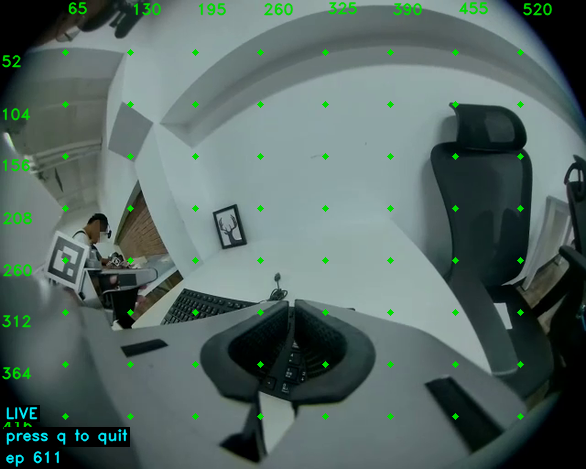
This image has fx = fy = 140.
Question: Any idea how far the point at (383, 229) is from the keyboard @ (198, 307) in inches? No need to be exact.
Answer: about 22 inches

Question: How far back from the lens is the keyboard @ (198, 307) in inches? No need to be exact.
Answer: about 10 inches

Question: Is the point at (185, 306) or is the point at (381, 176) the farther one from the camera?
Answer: the point at (381, 176)

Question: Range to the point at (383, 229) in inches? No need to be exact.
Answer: about 16 inches

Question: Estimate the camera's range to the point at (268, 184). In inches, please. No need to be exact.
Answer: about 22 inches

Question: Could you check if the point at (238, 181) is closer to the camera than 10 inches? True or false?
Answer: false

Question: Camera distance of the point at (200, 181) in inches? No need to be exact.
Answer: about 24 inches

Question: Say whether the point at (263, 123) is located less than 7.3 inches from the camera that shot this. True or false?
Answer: false

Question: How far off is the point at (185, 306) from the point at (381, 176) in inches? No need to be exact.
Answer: about 28 inches

